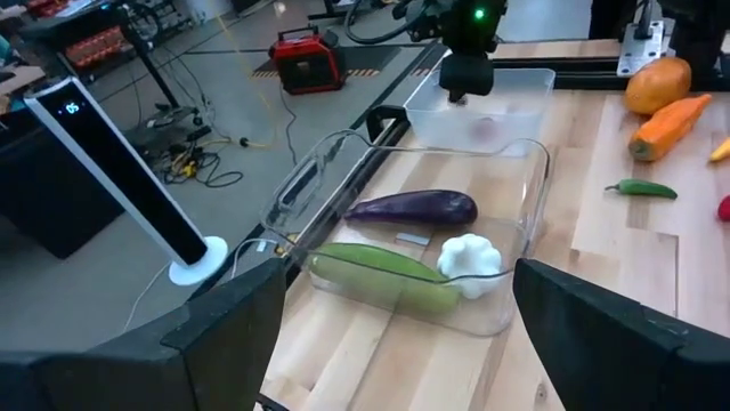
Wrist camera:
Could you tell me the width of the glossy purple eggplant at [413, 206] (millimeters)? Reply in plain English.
A gripper closing on the glossy purple eggplant at [413, 206] needs an opening of about 39 millimeters.

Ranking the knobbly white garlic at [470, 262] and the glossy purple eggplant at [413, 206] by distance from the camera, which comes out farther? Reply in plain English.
Ranking the knobbly white garlic at [470, 262] and the glossy purple eggplant at [413, 206] by depth, the farther comes out as the glossy purple eggplant.

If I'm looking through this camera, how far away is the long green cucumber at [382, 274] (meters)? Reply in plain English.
The long green cucumber at [382, 274] lies at roughly 0.36 meters from the camera.

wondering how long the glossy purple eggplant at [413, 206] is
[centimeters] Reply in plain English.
The object referred to as the glossy purple eggplant at [413, 206] is roughly 16 centimeters long.

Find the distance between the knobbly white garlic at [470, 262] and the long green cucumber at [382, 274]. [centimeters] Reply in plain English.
Between the knobbly white garlic at [470, 262] and the long green cucumber at [382, 274], the distance is 8 centimeters.

